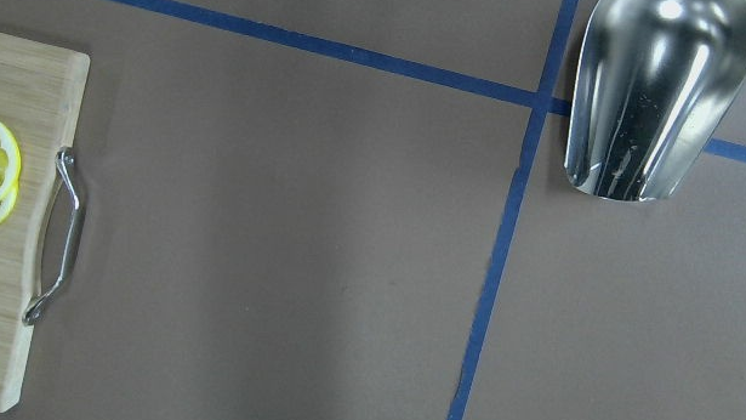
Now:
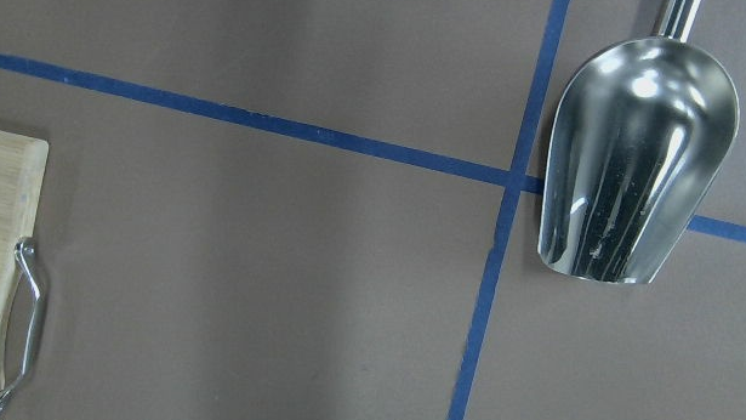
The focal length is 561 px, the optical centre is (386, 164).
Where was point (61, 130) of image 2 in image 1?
[102, 44]
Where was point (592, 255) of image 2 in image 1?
[614, 175]
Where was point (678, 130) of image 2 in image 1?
[701, 50]
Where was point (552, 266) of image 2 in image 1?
[576, 186]
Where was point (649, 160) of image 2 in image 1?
[672, 82]
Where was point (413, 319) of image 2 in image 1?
[439, 236]
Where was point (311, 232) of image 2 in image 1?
[342, 149]
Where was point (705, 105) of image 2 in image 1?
[728, 23]
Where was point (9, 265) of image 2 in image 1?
[50, 172]
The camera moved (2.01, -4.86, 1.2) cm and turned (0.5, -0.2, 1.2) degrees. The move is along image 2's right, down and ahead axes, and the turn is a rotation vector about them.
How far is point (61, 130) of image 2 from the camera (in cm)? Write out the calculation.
In image 1: (102, 44)
Lens distortion: small
Corrected for the turn = (102, 44) rotated by (-0.5, 0.2, -1.2) degrees = (103, 55)
Disparity in y = 55 - 130 = -75 px
Pixels from centre = 55 - 164 = -109 px
Depth = (focal length · move down - pixels from centre · move ahead) / disparity = (561 · (-4.86) - (-109) · 1.2) / (-75) = (-2726.46 - (-130.8)) / (-75) = -2595.66 / (-75) = 34.6 cm
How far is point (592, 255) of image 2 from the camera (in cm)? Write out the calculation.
In image 1: (614, 175)
Lens distortion: small
Corrected for the turn = (614, 175) rotated by (-0.5, 0.2, -1.2) degrees = (617, 175)
Disparity in y = 175 - 255 = -80 px
Pixels from centre = 175 - 164 = 11 px
Depth = (focal length · move down - pixels from centre · move ahead) / disparity = (561 · (-4.86) - 11 · 1.2) / (-80) = (-2726.46 - 13.2) / (-80) = -2739.66 / (-80) = 34.2 cm
